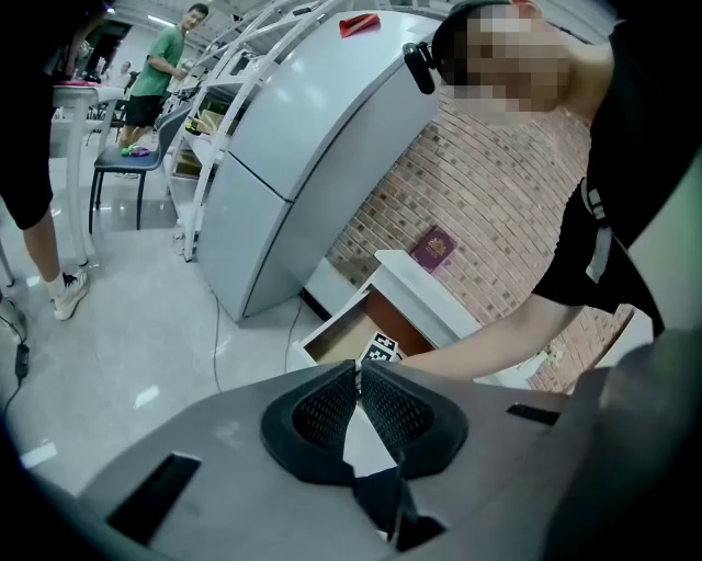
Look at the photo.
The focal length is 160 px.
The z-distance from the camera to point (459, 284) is 857 millimetres.
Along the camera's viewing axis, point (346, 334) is 503 millimetres out.
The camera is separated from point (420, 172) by 810 millimetres.
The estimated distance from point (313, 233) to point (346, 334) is 489 millimetres.
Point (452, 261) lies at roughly 849 millimetres from the camera.
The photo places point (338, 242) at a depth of 1078 millimetres.
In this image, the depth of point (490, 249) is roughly 754 millimetres.
